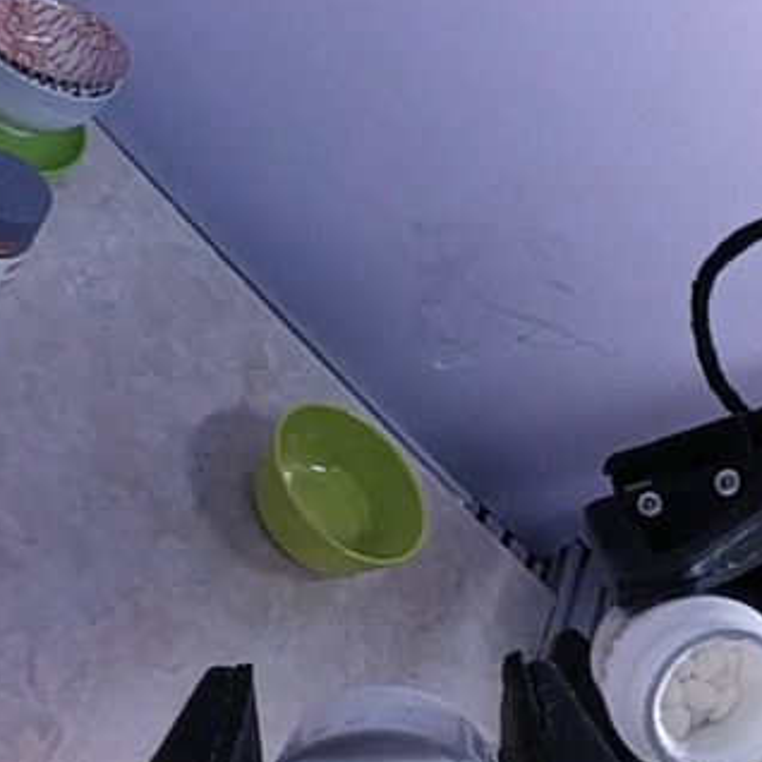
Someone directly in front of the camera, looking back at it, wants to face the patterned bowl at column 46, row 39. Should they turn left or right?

right

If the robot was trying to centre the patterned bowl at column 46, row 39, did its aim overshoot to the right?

yes

